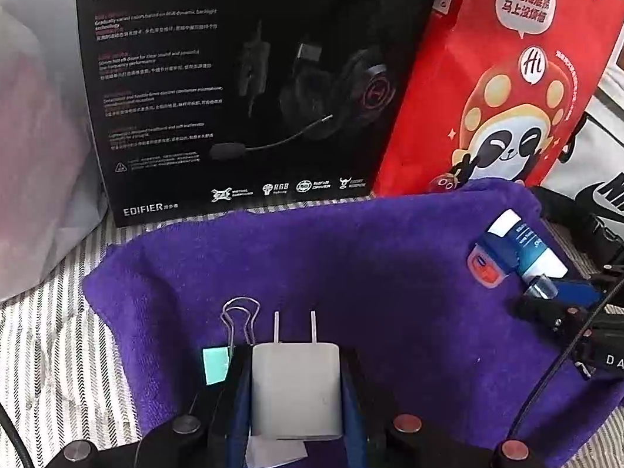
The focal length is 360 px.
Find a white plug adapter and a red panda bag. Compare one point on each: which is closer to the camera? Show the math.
White plug adapter: pixel (294, 379), depth ≈ 10.2 cm
Red panda bag: pixel (523, 29), depth ≈ 18.2 cm
Comparison: 10.2 < 18.2
Answer: white plug adapter
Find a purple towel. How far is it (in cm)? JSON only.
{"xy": [383, 273], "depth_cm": 24.5}
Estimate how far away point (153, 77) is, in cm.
16.7
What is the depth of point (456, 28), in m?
0.18
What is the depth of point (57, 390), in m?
0.17
